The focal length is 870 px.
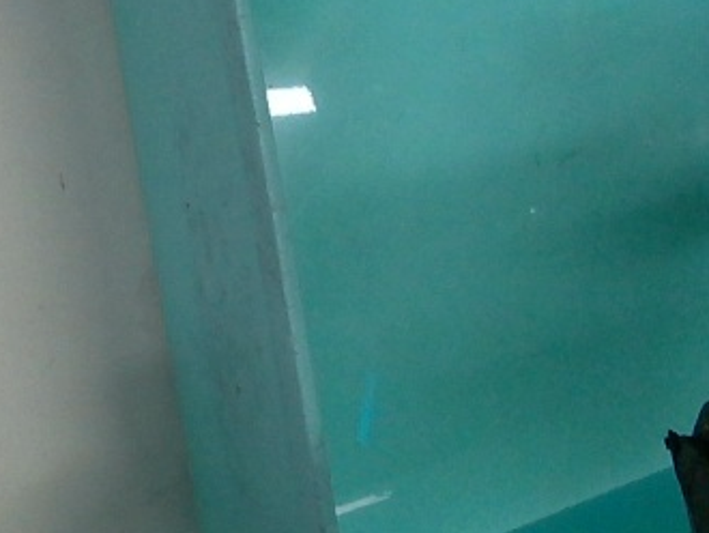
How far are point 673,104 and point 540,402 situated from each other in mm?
135

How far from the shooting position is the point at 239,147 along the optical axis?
6.12 inches

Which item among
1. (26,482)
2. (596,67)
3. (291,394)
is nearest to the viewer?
(291,394)

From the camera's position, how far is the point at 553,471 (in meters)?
0.318

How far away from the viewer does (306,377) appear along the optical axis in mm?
149

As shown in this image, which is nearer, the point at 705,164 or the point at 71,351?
the point at 71,351

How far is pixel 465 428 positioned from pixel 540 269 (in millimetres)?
64

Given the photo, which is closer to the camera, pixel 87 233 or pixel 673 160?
pixel 87 233

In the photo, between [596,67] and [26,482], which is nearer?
[26,482]

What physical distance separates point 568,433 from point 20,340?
0.643 feet

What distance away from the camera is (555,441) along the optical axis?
319 millimetres

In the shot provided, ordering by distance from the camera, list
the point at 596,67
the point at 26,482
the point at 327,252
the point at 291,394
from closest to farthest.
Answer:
the point at 291,394 → the point at 26,482 → the point at 327,252 → the point at 596,67

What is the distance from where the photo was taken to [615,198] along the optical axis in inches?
13.41

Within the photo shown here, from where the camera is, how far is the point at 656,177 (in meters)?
0.353

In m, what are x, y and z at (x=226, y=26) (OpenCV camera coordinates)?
(-0.023, -0.042, 0.150)

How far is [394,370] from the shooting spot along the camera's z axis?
28.4 centimetres

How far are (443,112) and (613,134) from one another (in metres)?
0.080

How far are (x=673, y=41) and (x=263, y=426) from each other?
26.5 cm

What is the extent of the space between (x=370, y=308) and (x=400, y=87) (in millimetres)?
73

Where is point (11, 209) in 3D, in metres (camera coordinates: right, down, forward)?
(-0.091, -0.015, 0.223)

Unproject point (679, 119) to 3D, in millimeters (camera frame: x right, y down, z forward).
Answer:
(128, -59, 361)

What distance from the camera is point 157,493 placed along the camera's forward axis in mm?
241

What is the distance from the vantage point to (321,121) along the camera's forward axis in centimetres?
27.2
